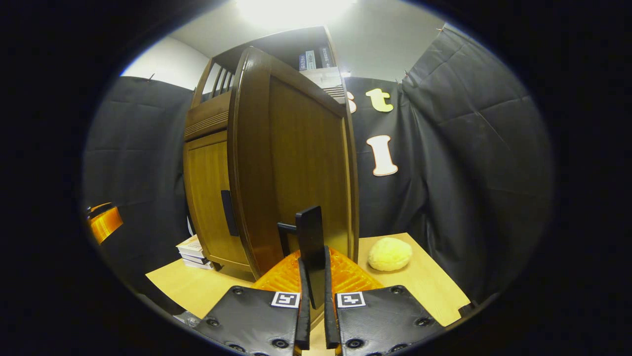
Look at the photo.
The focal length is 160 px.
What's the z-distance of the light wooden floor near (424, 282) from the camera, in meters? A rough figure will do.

Around 0.35 m.

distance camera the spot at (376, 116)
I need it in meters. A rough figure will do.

About 1.07 m.

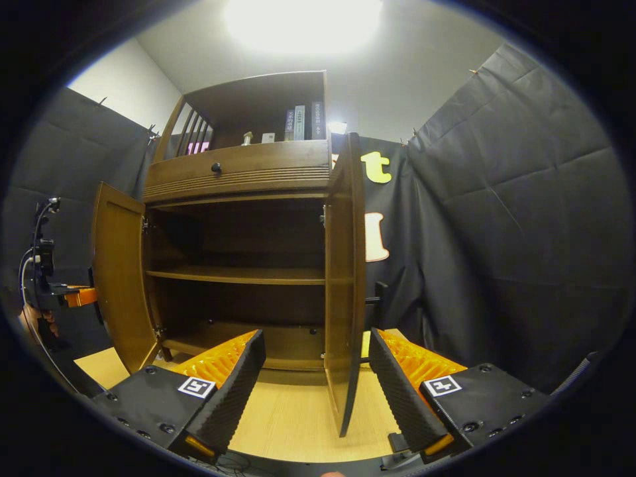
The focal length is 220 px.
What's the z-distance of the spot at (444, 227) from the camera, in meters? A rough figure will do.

Around 0.94 m.

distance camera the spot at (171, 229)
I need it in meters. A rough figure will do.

About 0.62 m.

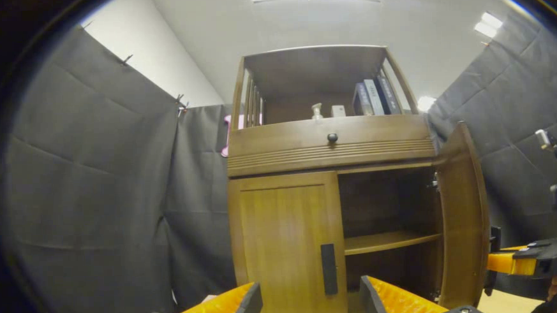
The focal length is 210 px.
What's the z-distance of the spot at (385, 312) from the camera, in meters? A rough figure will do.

Around 0.07 m.

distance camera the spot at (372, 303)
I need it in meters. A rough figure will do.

About 0.09 m.

